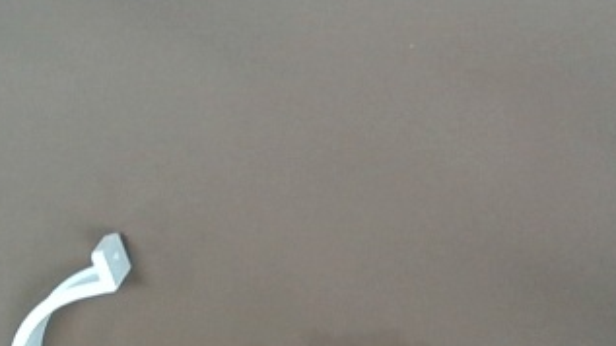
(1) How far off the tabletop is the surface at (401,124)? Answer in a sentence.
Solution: It's 0.0 cm up.
